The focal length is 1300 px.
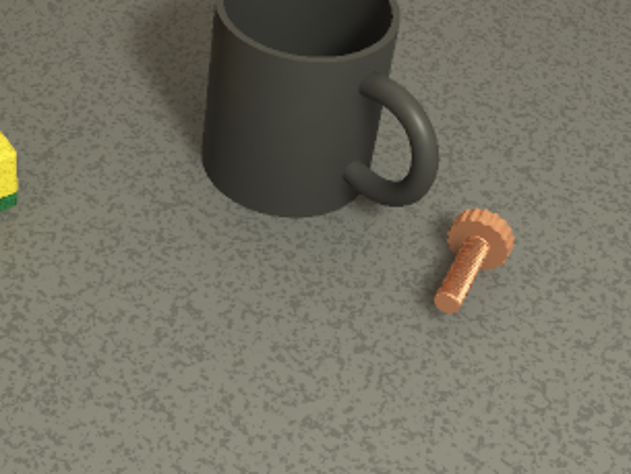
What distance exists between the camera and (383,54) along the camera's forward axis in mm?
477

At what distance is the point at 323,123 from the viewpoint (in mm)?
483

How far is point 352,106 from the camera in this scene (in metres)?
0.484

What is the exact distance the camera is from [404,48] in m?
0.605

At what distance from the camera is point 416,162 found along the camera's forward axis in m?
0.474

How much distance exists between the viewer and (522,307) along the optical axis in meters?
0.498

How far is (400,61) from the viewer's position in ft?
1.962

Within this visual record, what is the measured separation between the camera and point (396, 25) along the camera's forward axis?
0.483m

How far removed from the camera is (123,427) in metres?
0.435
